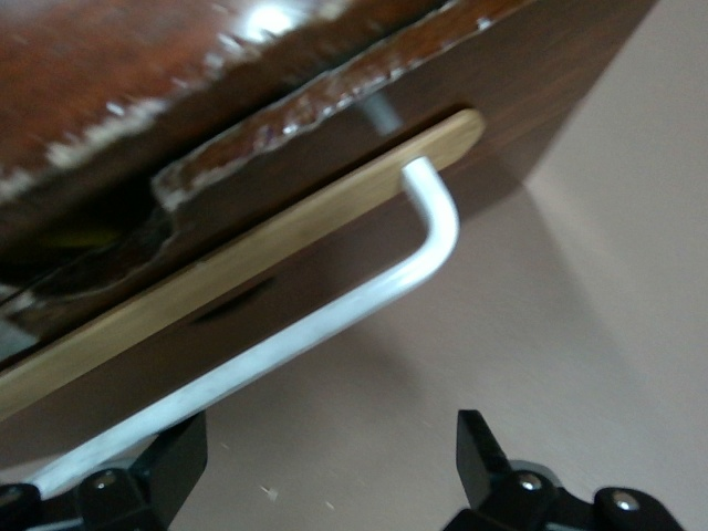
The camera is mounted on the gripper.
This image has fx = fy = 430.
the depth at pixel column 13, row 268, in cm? 8.6 cm
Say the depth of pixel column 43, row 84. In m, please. 0.072 m
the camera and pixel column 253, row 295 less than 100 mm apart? no
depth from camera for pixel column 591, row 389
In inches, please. 9.8 in
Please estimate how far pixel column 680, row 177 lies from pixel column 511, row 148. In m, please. 0.159 m
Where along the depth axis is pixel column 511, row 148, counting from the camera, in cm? 18.8 cm
